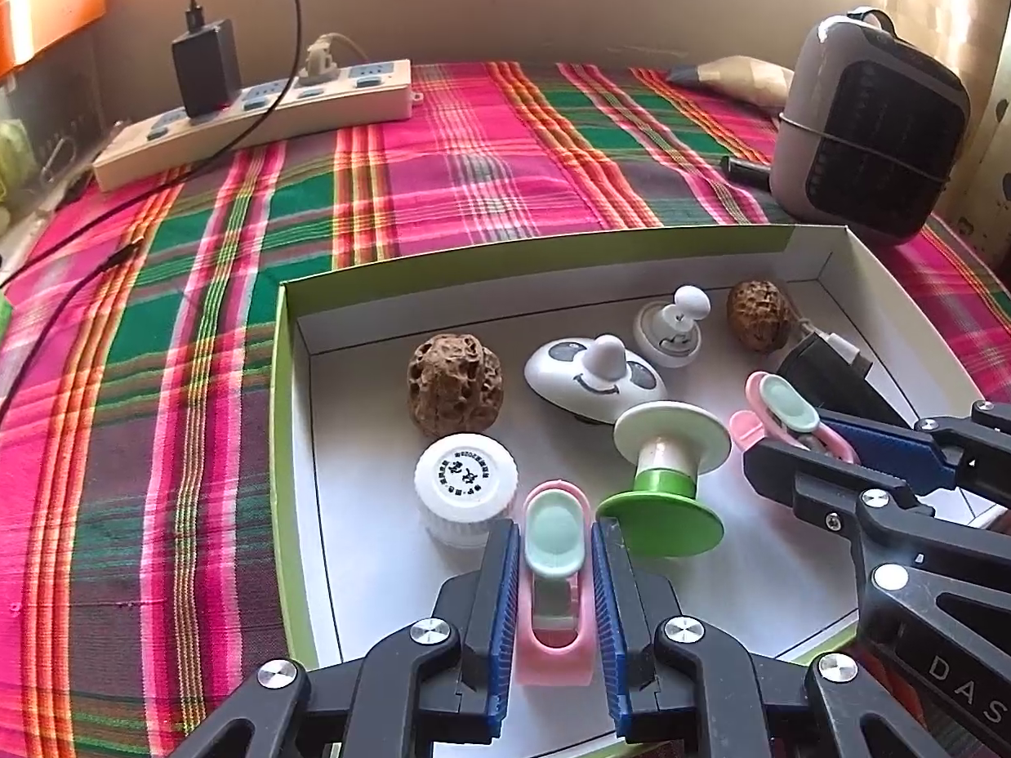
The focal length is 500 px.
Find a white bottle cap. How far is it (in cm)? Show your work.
Position in the image: (465, 477)
Edges: (449, 546), (477, 434)
Size in pixels = sqrt((477 - 449)^2 + (546 - 434)^2) = 115 px
Actual size: about 3.1 cm
Distance = focal length * actual size / size in pixels = 500 * 3.1 / 115 = 13.5 cm
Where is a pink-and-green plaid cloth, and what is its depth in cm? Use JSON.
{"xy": [145, 422], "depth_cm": 14.2}
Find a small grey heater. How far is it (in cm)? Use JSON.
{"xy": [868, 128], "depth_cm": 20.2}
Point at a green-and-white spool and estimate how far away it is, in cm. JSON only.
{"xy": [664, 479], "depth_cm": 12.4}
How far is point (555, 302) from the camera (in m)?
0.18
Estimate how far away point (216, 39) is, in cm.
21.0
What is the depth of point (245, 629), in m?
0.11
